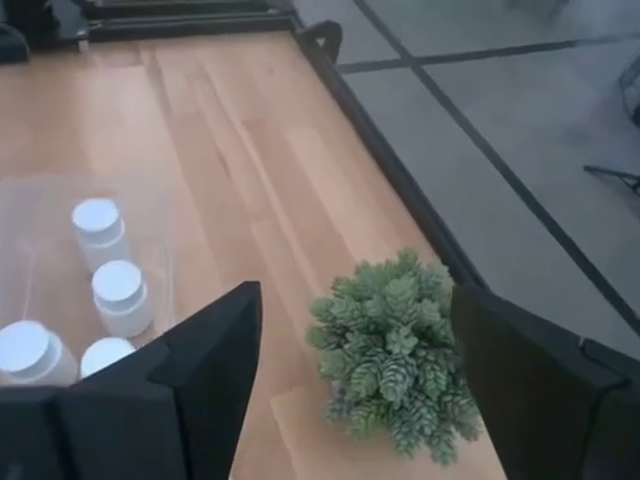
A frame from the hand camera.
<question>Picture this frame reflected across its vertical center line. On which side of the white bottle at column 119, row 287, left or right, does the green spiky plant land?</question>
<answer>Left.</answer>
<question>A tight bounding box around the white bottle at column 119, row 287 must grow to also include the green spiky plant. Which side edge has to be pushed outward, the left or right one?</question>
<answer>Right.</answer>
